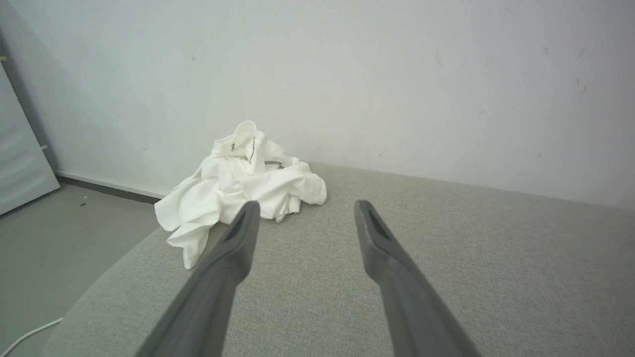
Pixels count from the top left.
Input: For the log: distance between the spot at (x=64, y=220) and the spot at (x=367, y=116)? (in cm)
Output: 126.9 centimeters
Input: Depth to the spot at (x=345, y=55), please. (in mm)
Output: 566 millimeters
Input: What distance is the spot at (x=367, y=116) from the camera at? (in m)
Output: 0.618 meters
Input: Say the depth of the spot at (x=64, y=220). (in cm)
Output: 96.5 centimeters
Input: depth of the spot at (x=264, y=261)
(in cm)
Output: 28.9 centimeters
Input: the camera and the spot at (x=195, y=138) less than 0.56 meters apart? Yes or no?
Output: no
